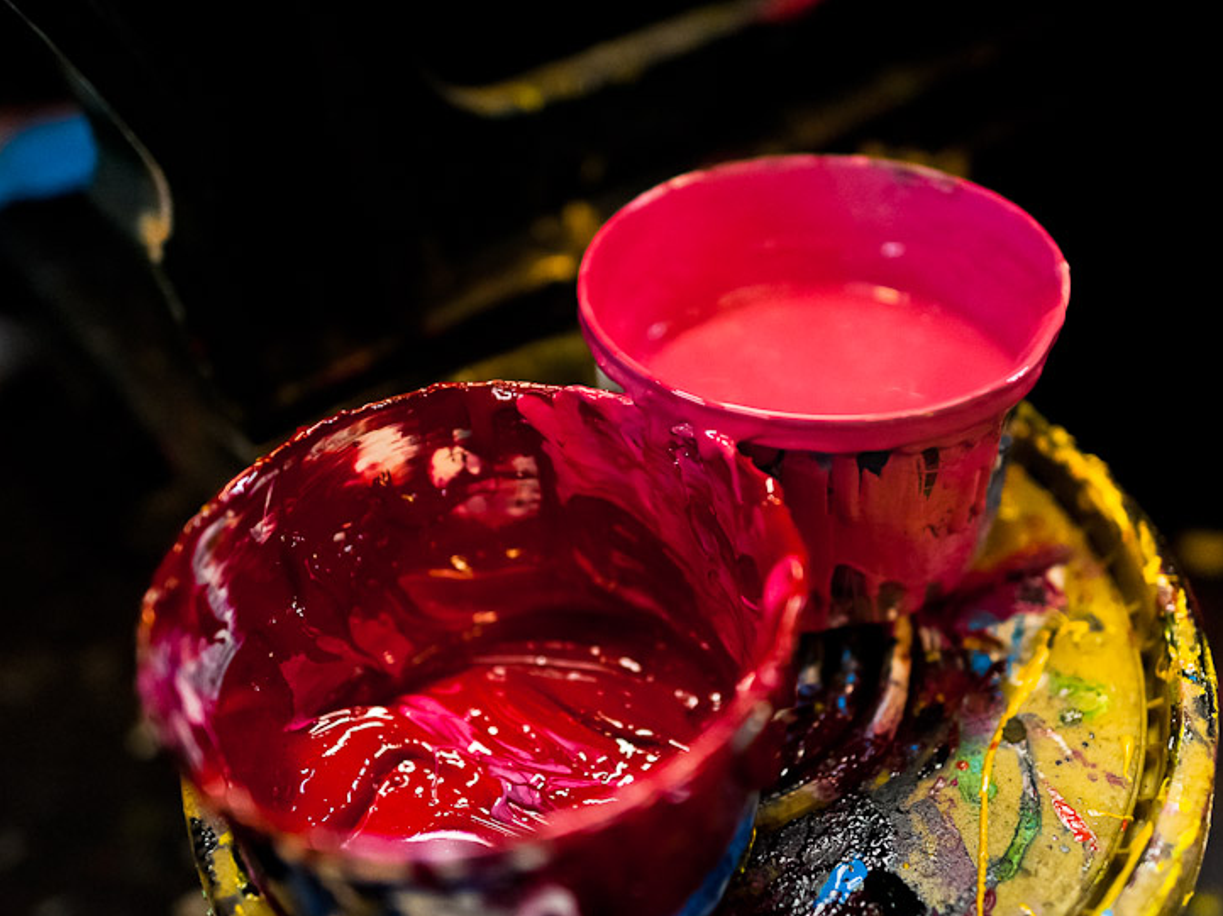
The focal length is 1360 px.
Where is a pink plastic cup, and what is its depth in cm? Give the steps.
Location: (839, 349)
Opposite edges: (653, 190), (998, 491)
Size in pixels = √((998 − 653)² + (491 − 190)²) = 458 px
Actual size ≈ 8.9 cm
Depth = focal length × actual size ÷ size in pixels = 1360 × 8.9 ÷ 458 = 26.4 cm
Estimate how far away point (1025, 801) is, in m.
0.238
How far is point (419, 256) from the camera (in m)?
0.348
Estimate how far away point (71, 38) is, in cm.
26.7
